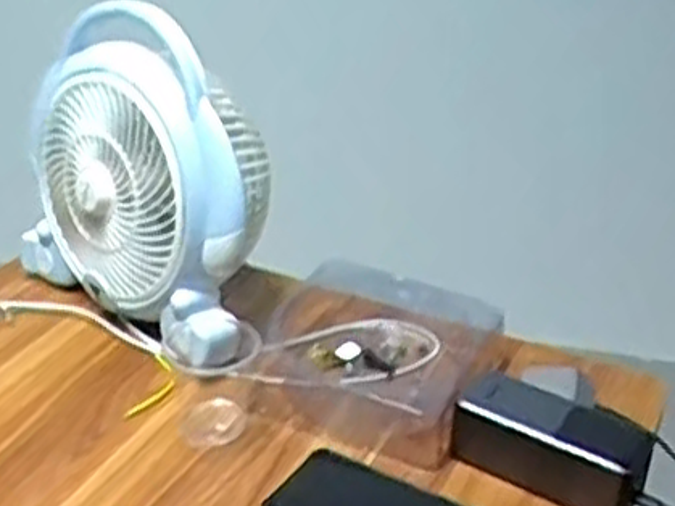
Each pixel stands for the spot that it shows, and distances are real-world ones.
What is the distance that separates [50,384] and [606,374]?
1.514 feet

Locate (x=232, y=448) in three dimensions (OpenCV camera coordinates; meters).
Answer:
(-0.077, 0.144, 0.727)

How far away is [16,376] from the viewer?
79.3cm

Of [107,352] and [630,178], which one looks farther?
[107,352]

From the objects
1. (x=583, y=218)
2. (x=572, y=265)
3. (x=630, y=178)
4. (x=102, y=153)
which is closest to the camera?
(x=630, y=178)

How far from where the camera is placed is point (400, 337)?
33.83 inches

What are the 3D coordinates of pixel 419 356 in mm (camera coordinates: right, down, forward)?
(70, 88, 844)

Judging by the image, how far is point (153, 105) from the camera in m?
0.78

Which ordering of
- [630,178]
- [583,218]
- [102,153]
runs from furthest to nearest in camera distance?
1. [102,153]
2. [583,218]
3. [630,178]

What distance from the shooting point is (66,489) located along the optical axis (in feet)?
2.25

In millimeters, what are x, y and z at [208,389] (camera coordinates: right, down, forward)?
(-100, 105, 766)

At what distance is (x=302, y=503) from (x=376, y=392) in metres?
0.17

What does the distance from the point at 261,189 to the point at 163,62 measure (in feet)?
0.44

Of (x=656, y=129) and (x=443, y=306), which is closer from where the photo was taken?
(x=656, y=129)

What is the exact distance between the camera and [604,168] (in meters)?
0.55

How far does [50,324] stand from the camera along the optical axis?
0.86m

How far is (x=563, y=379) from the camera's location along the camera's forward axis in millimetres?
787

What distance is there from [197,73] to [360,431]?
30.0 cm

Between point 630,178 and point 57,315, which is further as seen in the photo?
point 57,315

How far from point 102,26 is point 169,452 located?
14.58 inches

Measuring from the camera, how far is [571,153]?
56.7 cm

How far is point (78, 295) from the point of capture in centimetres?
89.5

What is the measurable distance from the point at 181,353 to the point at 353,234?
0.607 ft
